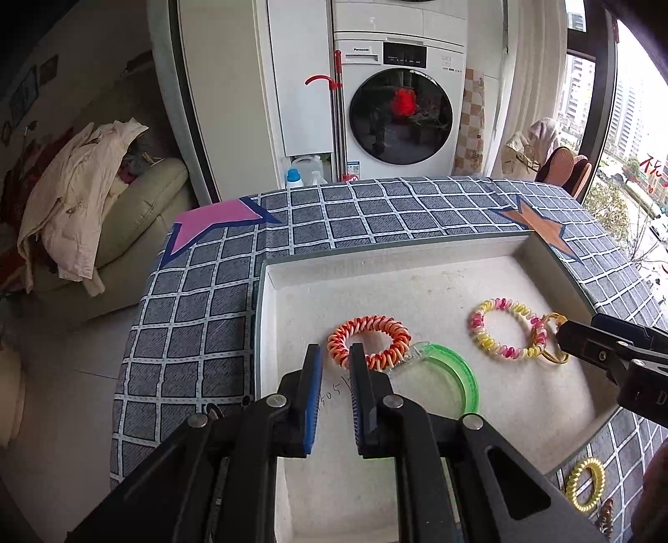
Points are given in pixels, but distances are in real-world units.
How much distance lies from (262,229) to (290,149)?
1008mm

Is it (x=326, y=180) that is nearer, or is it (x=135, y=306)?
(x=135, y=306)

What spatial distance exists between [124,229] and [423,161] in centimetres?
130.4

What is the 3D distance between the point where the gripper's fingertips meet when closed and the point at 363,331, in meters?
0.066

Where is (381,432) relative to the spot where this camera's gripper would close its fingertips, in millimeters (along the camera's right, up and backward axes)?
(14, -10, 62)

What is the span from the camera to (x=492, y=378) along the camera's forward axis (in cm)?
16.0

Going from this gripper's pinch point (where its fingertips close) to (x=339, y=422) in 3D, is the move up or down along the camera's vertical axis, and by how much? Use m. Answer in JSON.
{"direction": "down", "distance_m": 0.055}

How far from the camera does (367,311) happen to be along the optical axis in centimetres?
20.8

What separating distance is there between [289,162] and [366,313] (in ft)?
3.830

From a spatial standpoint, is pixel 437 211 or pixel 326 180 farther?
pixel 326 180

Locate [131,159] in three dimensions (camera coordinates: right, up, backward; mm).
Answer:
(-764, 471, -645)

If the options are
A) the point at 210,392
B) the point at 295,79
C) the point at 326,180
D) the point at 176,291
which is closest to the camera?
the point at 210,392

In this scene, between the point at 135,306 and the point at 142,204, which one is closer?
the point at 142,204

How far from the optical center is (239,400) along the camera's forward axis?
0.541 feet

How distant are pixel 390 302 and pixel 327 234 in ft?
0.374

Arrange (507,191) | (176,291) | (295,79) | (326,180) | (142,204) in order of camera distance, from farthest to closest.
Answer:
(326,180) > (295,79) > (142,204) > (507,191) > (176,291)

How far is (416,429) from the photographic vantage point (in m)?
0.063

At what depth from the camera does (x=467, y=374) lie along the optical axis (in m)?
0.154

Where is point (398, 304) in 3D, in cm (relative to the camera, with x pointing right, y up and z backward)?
(5.1, -1.6, -21.1)

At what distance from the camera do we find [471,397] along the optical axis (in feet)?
0.479

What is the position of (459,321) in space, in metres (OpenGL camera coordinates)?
(0.101, -0.030, -0.195)

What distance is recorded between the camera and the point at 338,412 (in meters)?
0.156

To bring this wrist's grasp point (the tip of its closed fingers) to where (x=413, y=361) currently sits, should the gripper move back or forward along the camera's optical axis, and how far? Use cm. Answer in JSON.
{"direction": "forward", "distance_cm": 4.4}

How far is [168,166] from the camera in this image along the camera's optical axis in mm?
725

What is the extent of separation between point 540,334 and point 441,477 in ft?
0.623

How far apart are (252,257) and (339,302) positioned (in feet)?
0.374

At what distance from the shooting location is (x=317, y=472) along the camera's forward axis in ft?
0.428
